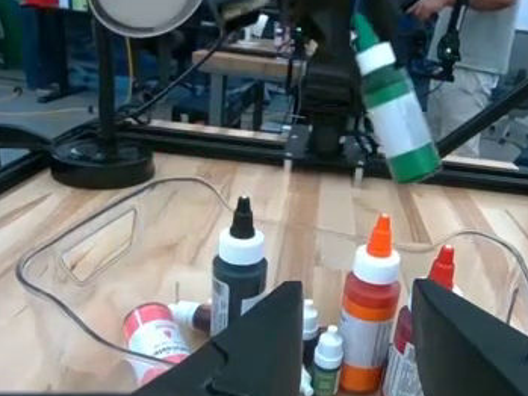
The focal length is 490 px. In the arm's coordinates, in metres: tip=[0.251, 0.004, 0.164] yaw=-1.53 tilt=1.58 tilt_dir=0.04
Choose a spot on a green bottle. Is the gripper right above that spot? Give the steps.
Green bottle: pixel (392, 86)
Going straight down, the gripper lands: below the picture
Error right in the picture: about 0.036 m
Error up in the picture: about 0.247 m
Picture right, in the arm's axes = (cos(yaw), sin(yaw)) = (cos(-1.53), sin(-1.53)) = (0.041, -0.999)
Picture up, in the arm's axes = (-sin(yaw), cos(yaw)) = (0.999, 0.041)
Move = error right * picture right + error up * picture up = 0.036 * (0.041, -0.999) + 0.247 * (0.999, 0.041) = (0.248, -0.026) m
New position = tip + move = (0.251, 0.004) + (0.248, -0.026) = (0.499, -0.022) m
Distance to move = sqrt(0.248^2 + (-0.026)^2) = 0.249 m
Lined up (within 0.02 m)? 0.249 >= 0.02, so no
